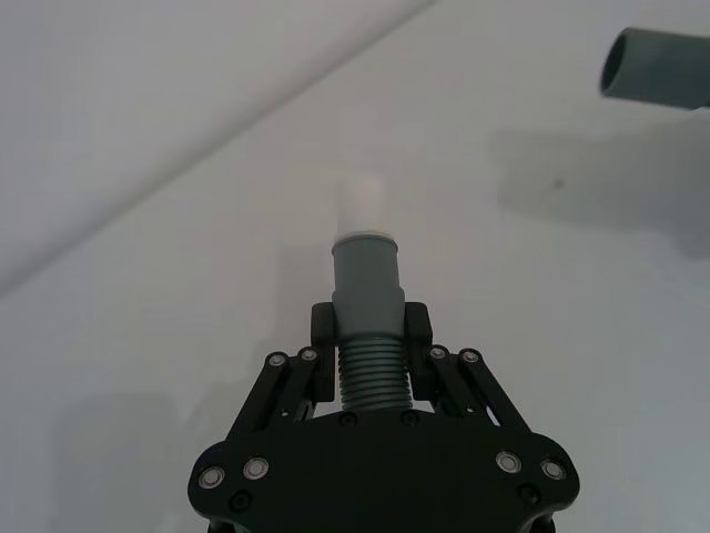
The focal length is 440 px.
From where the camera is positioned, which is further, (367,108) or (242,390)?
(367,108)

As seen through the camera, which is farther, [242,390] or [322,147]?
[322,147]

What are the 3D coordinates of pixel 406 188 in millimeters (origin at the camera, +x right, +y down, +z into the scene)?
(27, -39, 236)

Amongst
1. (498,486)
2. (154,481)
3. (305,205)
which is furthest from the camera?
(305,205)

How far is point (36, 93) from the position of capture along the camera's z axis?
0.194 meters

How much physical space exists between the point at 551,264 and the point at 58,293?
9.65 inches

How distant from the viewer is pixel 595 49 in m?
0.290

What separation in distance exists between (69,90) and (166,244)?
84 millimetres

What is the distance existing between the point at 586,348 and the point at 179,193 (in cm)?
22.3

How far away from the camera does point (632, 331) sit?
0.191 meters

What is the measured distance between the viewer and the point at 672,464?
16.5 cm

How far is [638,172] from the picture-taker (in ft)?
0.770

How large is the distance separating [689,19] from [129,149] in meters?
0.377

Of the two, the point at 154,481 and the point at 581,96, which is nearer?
the point at 154,481

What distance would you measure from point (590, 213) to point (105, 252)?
9.99 inches

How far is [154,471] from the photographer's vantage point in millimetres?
176

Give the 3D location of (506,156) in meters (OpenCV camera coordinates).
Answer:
(0.084, -0.058, 0.244)

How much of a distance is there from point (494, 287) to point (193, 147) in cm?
19.6

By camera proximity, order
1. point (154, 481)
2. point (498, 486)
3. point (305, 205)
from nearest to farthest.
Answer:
point (498, 486) < point (154, 481) < point (305, 205)

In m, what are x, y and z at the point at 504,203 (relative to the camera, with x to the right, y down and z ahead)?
(0.077, -0.029, 0.227)

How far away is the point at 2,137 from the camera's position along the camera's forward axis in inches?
7.62

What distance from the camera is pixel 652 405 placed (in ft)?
0.577

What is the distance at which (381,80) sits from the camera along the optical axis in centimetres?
28.3
